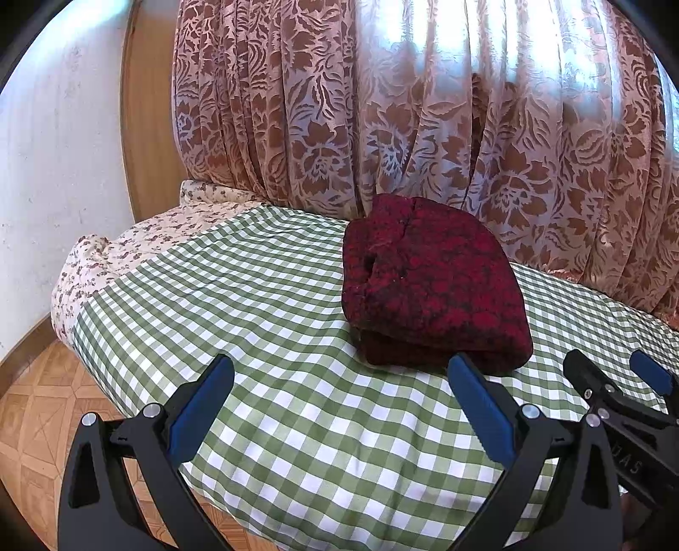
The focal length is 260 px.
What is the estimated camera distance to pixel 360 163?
524 mm

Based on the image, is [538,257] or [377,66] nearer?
[377,66]

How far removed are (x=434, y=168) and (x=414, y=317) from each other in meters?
0.385

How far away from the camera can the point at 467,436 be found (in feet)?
0.605

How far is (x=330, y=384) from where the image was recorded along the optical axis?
9.26 inches

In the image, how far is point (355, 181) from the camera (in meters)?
0.568

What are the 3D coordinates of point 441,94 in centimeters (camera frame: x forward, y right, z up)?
(35.1, 18.4, 34.6)

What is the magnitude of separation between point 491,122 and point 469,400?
49.9cm

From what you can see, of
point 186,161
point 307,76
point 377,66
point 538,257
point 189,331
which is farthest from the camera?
point 186,161

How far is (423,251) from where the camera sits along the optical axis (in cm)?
26.2

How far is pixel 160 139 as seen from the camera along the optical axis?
3.201 ft

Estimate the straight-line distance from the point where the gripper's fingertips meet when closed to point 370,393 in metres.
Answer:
0.120

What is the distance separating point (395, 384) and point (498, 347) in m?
0.108

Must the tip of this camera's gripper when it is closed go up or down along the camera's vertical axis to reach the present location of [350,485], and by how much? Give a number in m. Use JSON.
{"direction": "down", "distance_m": 0.117}

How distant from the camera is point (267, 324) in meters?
0.317

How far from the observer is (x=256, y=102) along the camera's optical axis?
0.518m

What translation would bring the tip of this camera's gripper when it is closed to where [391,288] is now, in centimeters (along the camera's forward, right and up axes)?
(7.3, 4.2, 3.2)

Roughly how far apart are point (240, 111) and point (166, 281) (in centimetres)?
48.7

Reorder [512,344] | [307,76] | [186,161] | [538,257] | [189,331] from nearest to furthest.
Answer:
[512,344] → [189,331] → [307,76] → [538,257] → [186,161]

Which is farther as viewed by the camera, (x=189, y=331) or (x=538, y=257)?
(x=538, y=257)

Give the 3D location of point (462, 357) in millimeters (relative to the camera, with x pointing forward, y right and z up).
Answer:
(101, 53, -31)

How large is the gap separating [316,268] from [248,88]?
524 mm

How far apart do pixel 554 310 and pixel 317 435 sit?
427mm

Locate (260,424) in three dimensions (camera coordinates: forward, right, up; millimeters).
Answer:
(196, -68, -120)

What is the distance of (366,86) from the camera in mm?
403

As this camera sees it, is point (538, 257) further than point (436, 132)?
Yes

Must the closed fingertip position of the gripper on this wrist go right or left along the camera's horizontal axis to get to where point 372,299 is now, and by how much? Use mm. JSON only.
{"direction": "right", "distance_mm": 26}
